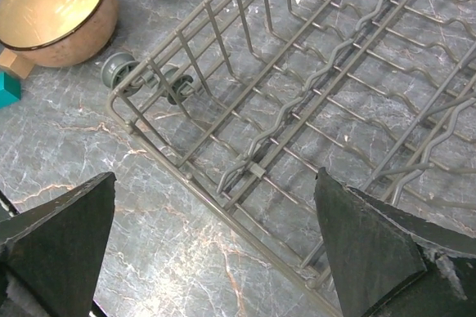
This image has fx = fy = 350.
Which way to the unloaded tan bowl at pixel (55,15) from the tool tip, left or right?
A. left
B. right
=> A. left
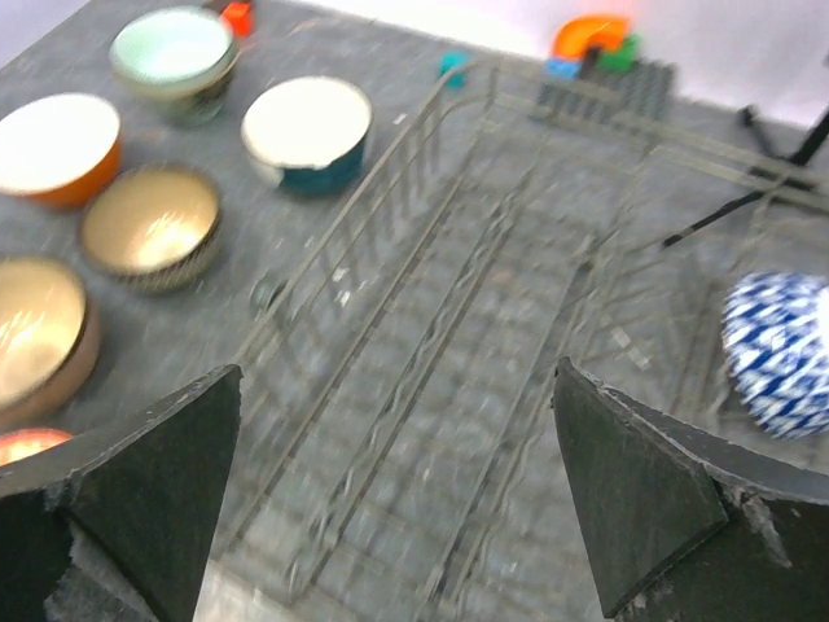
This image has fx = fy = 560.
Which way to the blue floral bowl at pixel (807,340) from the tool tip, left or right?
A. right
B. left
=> A. right
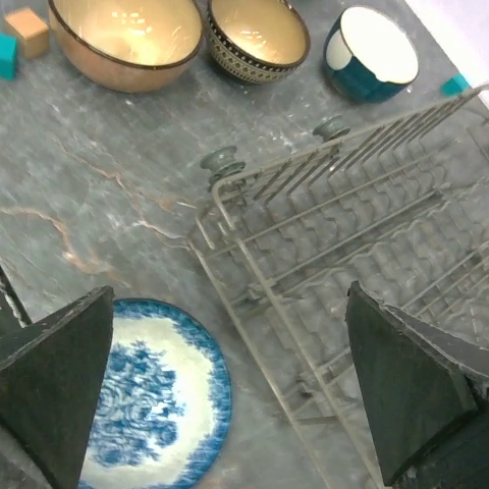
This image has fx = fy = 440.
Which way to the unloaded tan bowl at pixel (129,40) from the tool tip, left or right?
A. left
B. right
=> A. left
